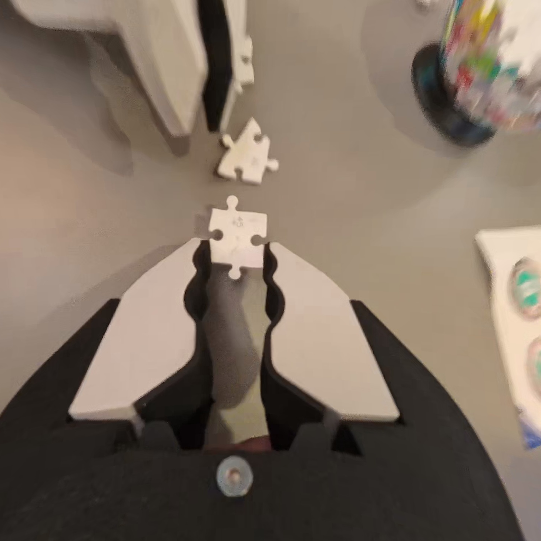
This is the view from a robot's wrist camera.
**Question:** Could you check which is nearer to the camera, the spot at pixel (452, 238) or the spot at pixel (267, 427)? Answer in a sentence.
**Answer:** The spot at pixel (267, 427) sits closer.

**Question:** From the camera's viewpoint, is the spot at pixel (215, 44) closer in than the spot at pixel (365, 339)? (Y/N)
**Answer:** N

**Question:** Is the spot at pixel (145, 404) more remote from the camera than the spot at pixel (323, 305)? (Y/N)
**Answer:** N

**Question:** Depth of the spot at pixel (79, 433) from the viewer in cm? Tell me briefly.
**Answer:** Somewhere near 5.4 centimeters.

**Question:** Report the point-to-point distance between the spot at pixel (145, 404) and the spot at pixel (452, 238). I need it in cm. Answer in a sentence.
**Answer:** I get 23.2 centimeters.

